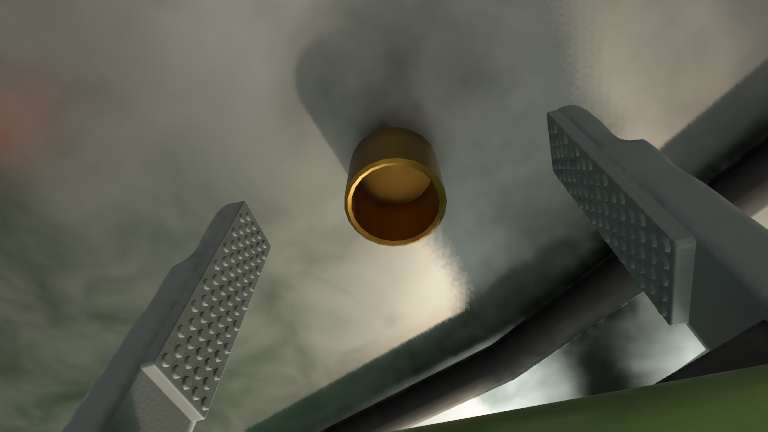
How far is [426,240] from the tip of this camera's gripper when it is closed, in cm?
9.3

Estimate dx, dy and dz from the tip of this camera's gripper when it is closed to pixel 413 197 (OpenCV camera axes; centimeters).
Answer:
(1.1, 0.1, 6.9)

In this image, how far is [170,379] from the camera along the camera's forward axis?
0.094 metres

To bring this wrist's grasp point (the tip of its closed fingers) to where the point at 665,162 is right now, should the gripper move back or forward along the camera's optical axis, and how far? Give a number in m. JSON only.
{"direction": "back", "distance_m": 0.054}

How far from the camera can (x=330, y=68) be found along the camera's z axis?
184mm

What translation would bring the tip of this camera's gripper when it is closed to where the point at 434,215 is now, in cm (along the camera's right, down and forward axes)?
(1.8, 1.0, 4.1)

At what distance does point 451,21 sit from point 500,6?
0.020 meters

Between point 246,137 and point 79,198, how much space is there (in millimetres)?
99

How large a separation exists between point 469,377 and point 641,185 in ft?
0.670

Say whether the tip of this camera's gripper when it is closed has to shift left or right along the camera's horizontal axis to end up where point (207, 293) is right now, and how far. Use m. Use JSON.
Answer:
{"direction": "left", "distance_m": 0.052}

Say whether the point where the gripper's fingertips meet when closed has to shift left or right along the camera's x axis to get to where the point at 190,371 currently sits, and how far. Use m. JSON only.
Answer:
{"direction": "left", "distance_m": 0.050}

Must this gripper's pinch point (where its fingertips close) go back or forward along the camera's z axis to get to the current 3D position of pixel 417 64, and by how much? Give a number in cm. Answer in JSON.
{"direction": "forward", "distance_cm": 3.7}

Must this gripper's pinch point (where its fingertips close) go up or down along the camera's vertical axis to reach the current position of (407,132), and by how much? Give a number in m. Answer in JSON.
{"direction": "up", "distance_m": 0.028}

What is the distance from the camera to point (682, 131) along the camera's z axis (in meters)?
0.199

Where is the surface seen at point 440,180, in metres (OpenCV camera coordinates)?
(0.023, -0.015, 0.175)

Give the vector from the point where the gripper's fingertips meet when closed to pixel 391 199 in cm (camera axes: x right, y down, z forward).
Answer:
(0.0, 0.2, 7.0)

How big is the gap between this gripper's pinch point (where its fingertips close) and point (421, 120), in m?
0.063

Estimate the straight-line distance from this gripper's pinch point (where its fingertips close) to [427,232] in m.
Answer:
0.048

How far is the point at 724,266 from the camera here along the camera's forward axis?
0.218 ft

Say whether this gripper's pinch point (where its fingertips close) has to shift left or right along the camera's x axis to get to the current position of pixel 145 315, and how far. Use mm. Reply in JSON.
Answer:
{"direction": "left", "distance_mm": 64}
